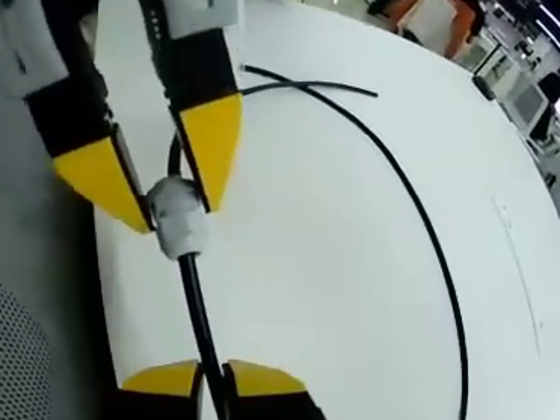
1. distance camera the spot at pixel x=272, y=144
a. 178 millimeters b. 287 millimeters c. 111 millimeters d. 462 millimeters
b.
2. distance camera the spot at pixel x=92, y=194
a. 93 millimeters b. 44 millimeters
a.
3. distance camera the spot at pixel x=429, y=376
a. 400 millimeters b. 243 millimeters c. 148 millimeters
b.
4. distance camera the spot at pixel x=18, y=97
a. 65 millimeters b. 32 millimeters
a.
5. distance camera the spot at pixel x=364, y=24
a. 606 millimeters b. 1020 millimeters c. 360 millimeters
a.
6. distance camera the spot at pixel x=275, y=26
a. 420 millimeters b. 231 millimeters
a.
